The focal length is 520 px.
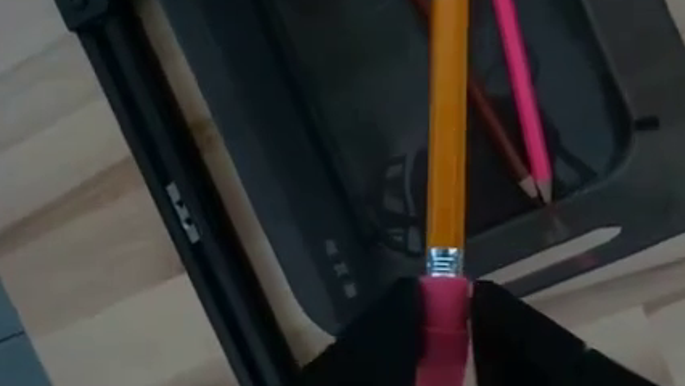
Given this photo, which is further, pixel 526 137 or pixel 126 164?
pixel 126 164

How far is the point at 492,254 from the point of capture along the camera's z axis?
0.165 metres

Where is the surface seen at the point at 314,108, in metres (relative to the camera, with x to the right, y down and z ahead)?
(-0.011, -0.037, 0.233)

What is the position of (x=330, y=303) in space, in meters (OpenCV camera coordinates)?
(-0.003, 0.035, 0.166)

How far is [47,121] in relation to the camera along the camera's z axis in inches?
11.01

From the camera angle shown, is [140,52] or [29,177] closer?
[140,52]

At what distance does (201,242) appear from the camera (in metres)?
0.244

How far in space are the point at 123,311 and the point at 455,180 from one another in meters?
0.229

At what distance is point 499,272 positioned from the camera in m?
0.163

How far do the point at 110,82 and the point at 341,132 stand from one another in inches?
4.11

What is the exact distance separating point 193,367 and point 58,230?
99 millimetres

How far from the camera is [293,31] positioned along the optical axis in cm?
23.4

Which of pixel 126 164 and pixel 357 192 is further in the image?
pixel 126 164

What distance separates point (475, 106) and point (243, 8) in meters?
0.104

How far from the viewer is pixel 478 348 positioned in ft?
0.303

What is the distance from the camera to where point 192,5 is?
20.2cm

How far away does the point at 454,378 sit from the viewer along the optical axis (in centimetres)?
9.7
